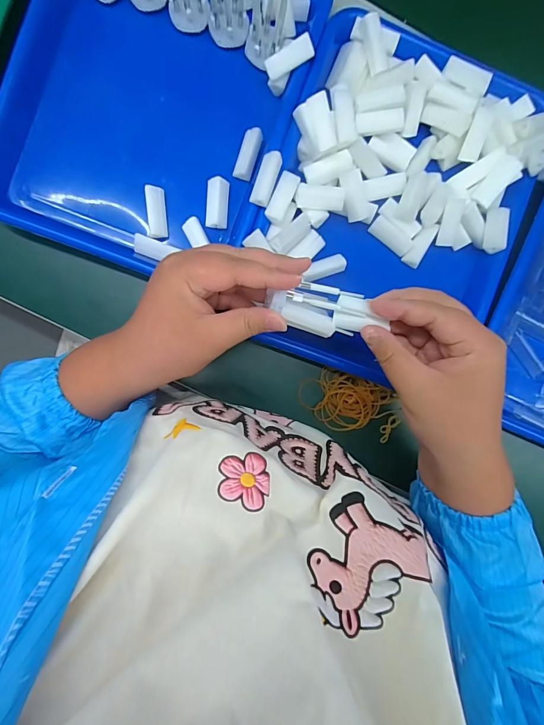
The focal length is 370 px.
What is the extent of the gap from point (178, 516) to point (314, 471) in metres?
0.106

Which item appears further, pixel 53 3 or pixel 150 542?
pixel 53 3

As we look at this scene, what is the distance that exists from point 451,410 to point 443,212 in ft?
0.692

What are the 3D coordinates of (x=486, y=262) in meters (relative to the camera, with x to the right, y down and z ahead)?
(0.220, -0.103, 0.381)

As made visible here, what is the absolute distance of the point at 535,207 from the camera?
0.375 m

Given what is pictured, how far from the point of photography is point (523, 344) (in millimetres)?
397

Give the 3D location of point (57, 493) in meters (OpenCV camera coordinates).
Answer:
(-0.104, 0.063, 0.180)

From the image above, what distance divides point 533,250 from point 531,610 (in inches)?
12.75

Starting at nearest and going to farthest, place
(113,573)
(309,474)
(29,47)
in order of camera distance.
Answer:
(113,573) < (309,474) < (29,47)

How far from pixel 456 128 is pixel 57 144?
0.389m

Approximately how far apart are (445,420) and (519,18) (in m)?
2.304

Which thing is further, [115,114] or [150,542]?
[115,114]

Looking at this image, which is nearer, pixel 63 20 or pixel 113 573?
pixel 113 573

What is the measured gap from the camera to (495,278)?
0.376m

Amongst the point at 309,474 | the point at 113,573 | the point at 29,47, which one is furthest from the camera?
the point at 29,47

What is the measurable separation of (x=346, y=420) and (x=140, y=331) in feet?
0.764

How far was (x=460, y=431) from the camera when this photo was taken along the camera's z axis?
266 mm

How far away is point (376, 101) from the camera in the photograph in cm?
34.8

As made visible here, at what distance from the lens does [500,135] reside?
0.358 metres

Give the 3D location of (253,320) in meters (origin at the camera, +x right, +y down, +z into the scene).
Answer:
(-0.014, -0.031, 0.280)

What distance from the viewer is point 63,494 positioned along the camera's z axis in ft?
0.591

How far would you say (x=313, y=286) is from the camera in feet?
0.957

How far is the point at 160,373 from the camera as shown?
10.74 inches
